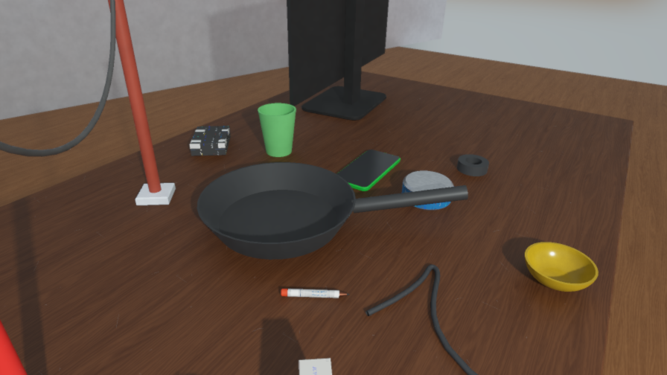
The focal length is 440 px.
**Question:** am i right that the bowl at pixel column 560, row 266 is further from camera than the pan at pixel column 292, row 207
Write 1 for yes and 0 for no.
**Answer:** 0

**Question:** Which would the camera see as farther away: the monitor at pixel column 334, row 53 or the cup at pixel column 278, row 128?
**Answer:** The monitor is farther.

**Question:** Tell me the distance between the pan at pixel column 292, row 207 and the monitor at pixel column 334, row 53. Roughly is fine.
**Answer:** Roughly 0.49 meters in a straight line.

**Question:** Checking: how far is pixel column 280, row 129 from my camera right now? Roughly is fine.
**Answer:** 0.87 meters.

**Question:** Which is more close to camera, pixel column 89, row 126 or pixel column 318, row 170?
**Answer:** Pixel column 89, row 126 is the nearer one.

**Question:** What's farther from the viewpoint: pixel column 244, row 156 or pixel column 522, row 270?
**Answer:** My answer is pixel column 244, row 156.

